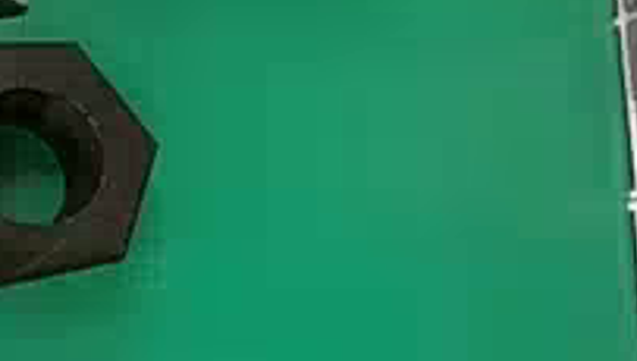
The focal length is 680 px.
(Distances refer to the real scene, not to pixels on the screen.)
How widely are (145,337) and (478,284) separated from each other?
0.233 m

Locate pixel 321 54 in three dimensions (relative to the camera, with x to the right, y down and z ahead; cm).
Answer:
(0.2, -7.3, 40.3)

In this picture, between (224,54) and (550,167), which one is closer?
(224,54)

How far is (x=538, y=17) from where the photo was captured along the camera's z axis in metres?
0.543

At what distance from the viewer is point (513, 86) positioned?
1.666ft

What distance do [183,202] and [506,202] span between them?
0.819ft

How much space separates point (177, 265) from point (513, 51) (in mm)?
317

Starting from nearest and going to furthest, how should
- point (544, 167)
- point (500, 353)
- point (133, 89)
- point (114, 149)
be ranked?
1. point (114, 149)
2. point (133, 89)
3. point (500, 353)
4. point (544, 167)

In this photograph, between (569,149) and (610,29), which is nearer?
(569,149)

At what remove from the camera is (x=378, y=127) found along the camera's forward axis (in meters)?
0.419

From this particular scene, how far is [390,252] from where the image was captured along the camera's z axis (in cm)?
40.7

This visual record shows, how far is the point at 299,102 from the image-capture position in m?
0.387

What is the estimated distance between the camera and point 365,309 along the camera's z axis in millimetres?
388

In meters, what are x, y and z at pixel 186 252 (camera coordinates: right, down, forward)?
(-0.064, 0.035, 0.330)

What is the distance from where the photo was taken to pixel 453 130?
46.0 cm

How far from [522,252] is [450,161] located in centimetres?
9.2

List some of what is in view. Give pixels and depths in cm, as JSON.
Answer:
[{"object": "nut", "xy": [111, 152], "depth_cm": 26.3}]

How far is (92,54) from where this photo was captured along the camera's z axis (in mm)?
321
